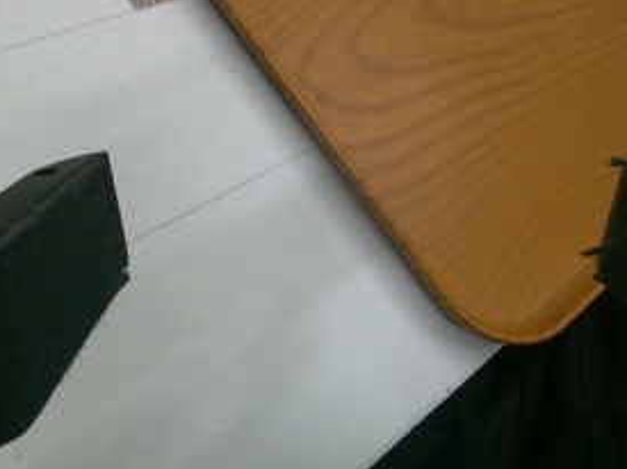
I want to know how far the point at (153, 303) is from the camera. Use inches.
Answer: 6.6
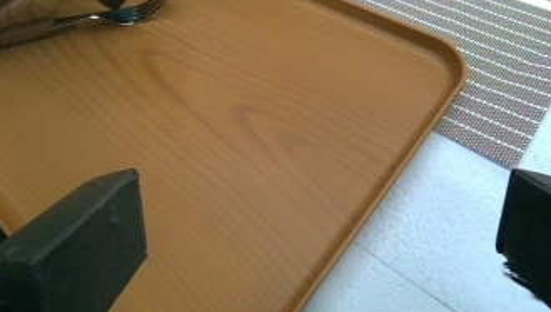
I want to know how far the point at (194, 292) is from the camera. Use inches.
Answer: 7.1
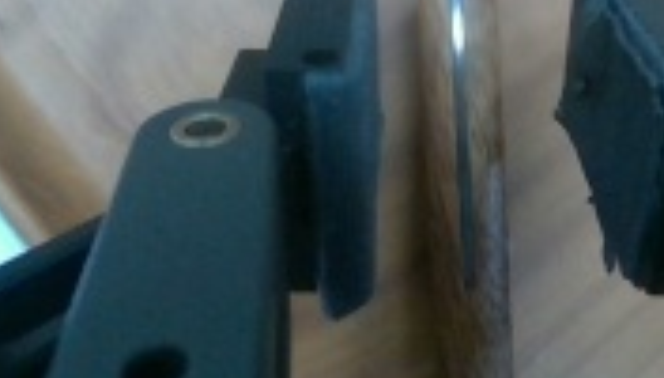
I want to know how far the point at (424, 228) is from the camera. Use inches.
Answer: 4.7
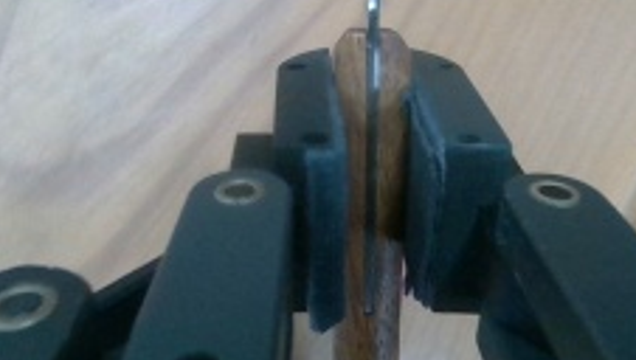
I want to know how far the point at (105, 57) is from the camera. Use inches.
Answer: 5.4
